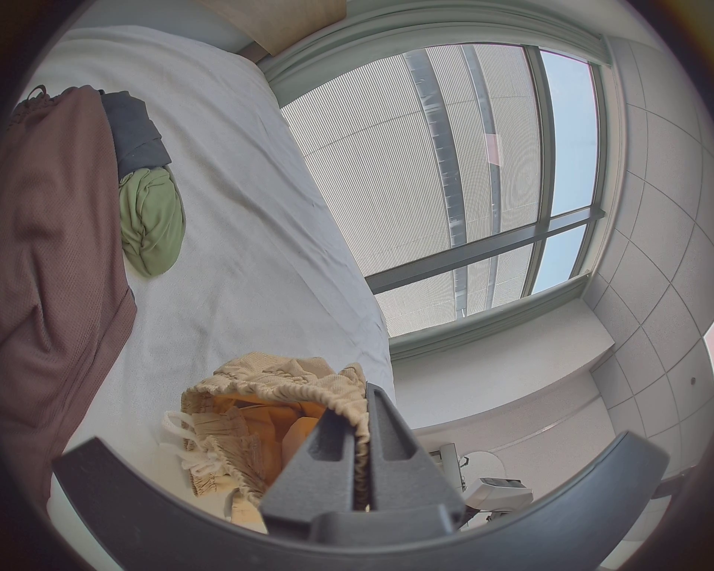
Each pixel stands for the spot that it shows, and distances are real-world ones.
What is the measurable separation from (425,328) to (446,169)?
1.496 meters

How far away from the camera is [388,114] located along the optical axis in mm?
832

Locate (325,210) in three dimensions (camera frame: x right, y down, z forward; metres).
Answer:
(-0.161, -0.397, 0.966)

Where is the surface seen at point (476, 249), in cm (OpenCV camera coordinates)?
(95.6, -29.0, 137.6)

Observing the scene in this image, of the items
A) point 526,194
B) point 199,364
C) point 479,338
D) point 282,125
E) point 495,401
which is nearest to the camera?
point 199,364

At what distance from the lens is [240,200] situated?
0.346m

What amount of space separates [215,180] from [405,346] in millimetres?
2002

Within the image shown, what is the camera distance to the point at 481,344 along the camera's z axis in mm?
1914

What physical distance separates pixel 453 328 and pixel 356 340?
1.406m

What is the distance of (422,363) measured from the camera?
2.044 m

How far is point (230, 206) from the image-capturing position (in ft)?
1.036

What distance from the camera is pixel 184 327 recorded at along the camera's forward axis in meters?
0.192

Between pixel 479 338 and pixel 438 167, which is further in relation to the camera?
pixel 479 338

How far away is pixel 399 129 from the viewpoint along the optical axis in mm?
889

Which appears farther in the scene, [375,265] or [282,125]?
[375,265]

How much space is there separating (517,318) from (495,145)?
1.773 metres

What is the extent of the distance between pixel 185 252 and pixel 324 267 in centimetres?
50.9

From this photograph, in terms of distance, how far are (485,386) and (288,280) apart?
2.161 m

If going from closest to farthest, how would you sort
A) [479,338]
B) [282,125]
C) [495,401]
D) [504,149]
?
1. [282,125]
2. [504,149]
3. [495,401]
4. [479,338]

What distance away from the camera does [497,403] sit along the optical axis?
1.460 metres

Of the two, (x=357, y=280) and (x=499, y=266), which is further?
(x=499, y=266)

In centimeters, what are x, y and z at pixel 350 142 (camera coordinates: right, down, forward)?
(-3.5, -80.6, 93.3)

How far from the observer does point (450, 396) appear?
169.9cm
